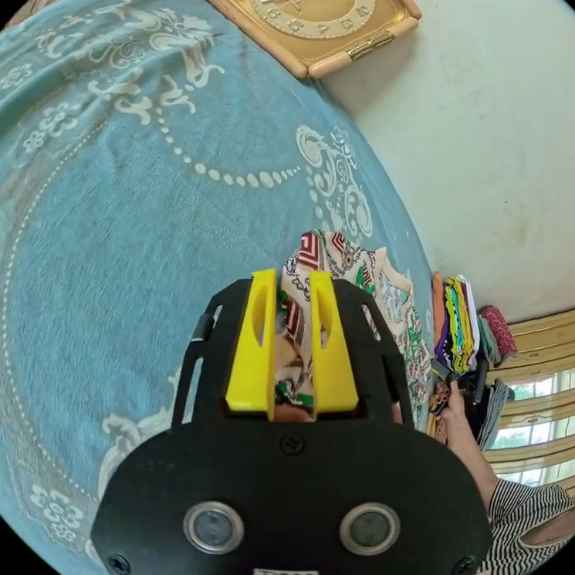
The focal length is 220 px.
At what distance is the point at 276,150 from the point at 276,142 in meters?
0.015

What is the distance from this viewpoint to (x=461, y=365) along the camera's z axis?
0.829 meters

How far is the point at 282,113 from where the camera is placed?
269 millimetres

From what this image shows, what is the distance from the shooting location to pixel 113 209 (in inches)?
4.48

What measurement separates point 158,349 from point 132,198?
0.107 metres

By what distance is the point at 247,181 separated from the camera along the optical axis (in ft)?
0.670

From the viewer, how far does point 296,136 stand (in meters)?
0.284

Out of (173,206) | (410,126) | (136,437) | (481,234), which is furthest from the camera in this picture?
(481,234)

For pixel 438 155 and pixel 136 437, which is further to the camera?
pixel 438 155

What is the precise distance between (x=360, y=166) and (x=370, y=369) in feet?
1.670

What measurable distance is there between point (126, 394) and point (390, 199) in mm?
712

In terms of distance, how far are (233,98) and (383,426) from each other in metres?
0.327

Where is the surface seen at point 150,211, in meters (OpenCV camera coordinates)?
(-0.100, -0.055, 0.133)

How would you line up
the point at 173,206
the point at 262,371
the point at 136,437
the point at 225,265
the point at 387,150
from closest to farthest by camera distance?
the point at 262,371
the point at 136,437
the point at 173,206
the point at 225,265
the point at 387,150

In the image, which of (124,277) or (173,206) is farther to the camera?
(173,206)

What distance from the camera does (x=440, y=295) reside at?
0.886 meters

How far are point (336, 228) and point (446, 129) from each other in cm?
56.1

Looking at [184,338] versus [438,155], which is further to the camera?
[438,155]

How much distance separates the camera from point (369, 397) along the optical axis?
0.207 feet

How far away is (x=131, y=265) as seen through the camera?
0.122m

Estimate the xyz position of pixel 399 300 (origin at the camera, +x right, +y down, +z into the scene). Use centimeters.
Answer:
(26.9, 3.3, 48.1)

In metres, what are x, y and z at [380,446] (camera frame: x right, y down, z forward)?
(0.024, 0.043, 0.046)

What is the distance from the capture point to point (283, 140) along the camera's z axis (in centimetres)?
26.0
